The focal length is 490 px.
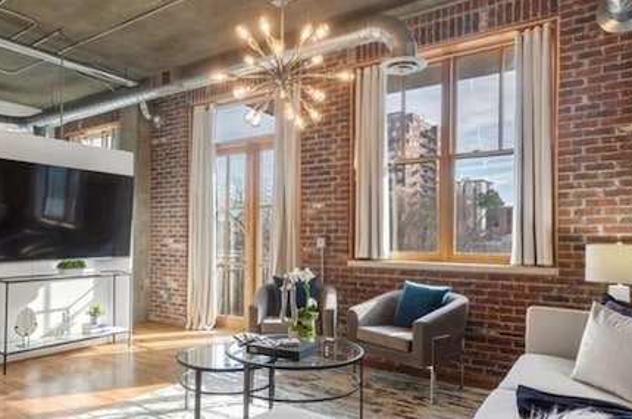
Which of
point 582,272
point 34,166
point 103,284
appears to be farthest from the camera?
point 103,284

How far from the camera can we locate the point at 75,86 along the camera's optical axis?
6753 mm

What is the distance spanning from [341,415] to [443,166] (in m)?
2.41

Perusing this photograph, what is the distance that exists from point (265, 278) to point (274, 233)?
0.65 meters

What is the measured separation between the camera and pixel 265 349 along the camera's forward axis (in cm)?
306

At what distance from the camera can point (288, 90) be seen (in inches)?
138

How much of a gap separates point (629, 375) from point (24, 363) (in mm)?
4791

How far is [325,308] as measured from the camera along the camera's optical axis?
4.46 meters

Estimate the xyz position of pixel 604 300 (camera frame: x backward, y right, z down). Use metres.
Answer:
(-3.10, 1.73, 0.56)

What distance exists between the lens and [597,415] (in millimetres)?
1263

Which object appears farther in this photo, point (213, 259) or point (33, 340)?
point (213, 259)

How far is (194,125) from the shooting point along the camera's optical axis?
253 inches

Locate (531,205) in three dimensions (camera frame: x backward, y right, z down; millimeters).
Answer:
(-4071, 1694, -26)

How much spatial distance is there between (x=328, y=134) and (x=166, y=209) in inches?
110

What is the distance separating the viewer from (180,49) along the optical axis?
5578 millimetres

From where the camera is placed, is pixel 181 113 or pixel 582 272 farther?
pixel 181 113

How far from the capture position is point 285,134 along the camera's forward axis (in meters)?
5.48

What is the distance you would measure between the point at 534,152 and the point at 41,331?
16.3 ft

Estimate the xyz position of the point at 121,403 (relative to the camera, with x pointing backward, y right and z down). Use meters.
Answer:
(-3.48, -1.45, 1.44)

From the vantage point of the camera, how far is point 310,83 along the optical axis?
17.5ft

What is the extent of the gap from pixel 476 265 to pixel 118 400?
123 inches

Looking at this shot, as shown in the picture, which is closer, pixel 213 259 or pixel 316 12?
pixel 316 12

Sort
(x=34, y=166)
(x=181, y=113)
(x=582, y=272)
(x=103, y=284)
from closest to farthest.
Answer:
(x=582, y=272)
(x=34, y=166)
(x=103, y=284)
(x=181, y=113)
